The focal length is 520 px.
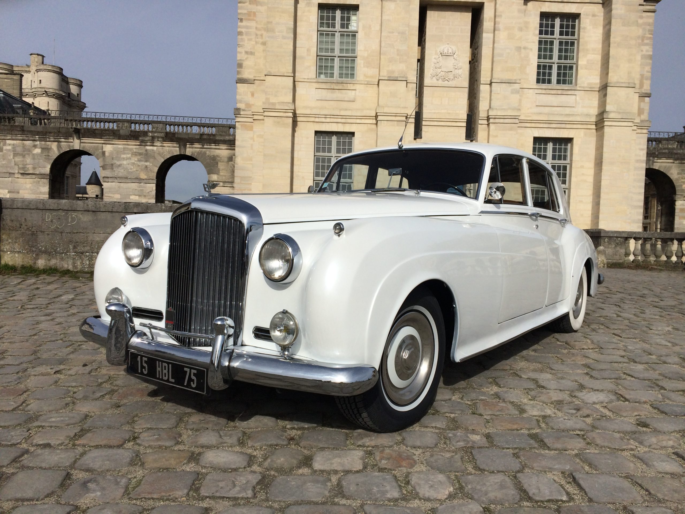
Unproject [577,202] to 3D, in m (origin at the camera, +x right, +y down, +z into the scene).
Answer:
(8.72, -2.02, 19.16)

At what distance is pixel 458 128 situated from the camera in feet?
62.0

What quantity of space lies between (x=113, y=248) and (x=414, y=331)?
1.97m

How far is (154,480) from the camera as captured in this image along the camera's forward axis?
87.2 inches

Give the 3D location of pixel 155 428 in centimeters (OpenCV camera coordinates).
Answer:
(-101, 92, 277)

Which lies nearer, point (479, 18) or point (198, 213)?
point (198, 213)

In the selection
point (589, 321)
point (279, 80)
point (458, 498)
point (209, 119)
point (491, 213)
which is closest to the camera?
point (458, 498)

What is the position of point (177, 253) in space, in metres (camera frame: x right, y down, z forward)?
(-0.93, -0.02, 2.90)

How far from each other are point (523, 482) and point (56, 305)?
5.97 meters

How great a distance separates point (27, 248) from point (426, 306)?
870 centimetres

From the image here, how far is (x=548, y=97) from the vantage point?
18969mm

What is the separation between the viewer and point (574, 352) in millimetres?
4578

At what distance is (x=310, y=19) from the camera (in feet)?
60.2

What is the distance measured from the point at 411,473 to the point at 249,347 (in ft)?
3.18

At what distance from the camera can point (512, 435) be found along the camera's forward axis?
2.77 metres

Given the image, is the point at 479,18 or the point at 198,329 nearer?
the point at 198,329

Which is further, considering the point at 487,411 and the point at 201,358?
the point at 487,411

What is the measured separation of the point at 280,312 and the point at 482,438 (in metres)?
1.27

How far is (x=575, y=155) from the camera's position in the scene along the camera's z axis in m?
19.1

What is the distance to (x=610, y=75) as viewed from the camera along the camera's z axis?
18234 millimetres

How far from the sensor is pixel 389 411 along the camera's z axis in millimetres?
2670

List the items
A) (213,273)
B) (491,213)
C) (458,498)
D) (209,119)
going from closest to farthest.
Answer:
(458,498) → (213,273) → (491,213) → (209,119)

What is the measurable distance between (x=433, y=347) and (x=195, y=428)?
138 cm
